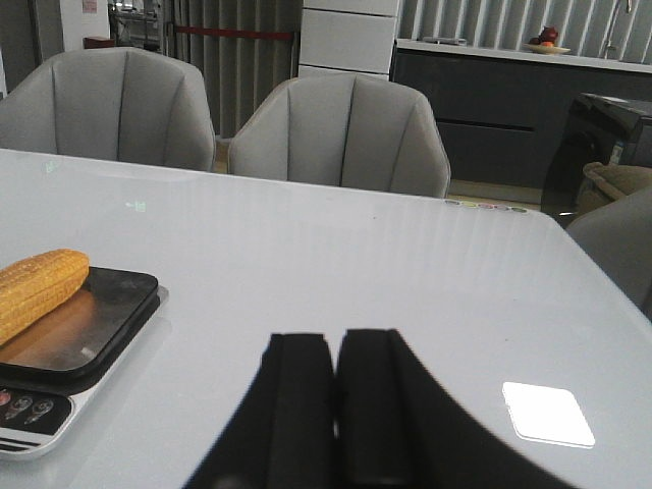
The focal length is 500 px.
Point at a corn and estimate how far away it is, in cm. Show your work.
Position in the image: (39, 282)
Endpoints: (17, 262), (50, 310)
Size in pixels = √((50 − 17)² + (310 − 262)²) = 58 px
Actual size ≈ 4.5 cm
Distance = focal length × actual size ÷ size in pixels = 500 × 4.5 ÷ 58 = 38.8 cm
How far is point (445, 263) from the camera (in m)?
0.641
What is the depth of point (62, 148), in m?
1.167
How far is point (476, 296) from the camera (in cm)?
56.6
